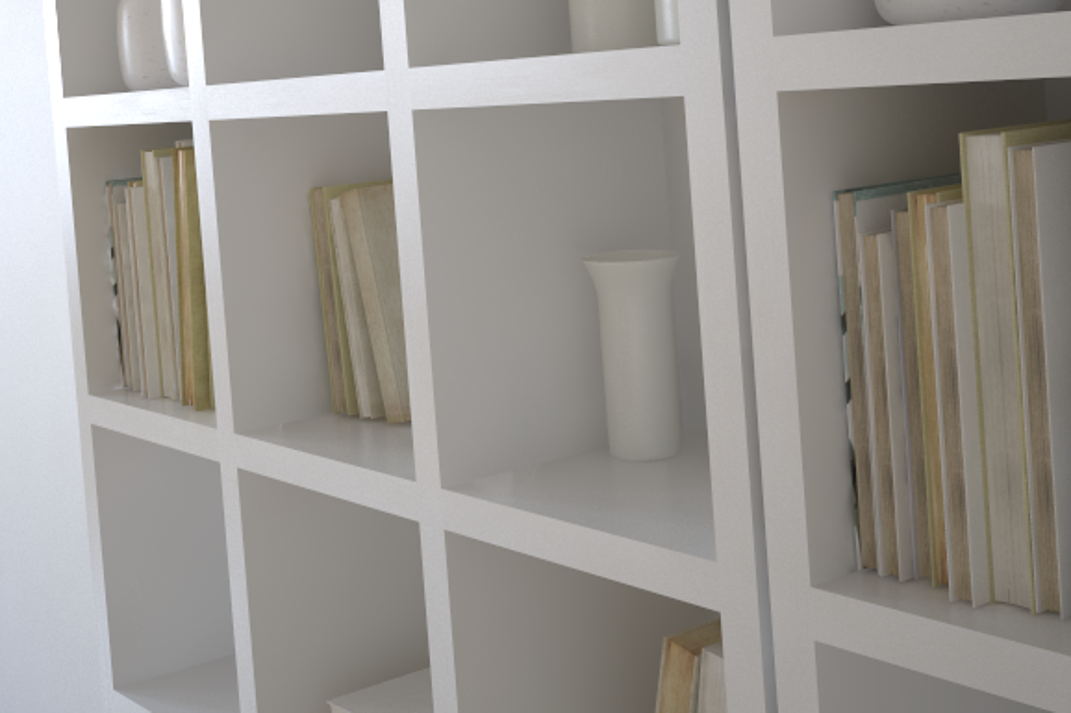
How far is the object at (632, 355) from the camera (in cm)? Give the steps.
Endpoints: (631, 249), (634, 461)
Real size ≈ 21.3 cm
Apparent size = sqrt((634 - 631)^2 + (461 - 249)^2) = 212 px
Focal length ≈ 1640 px
Distance from the camera = focal length * real size / apparent size = 1640 * 21.3 / 212 = 164.8 cm
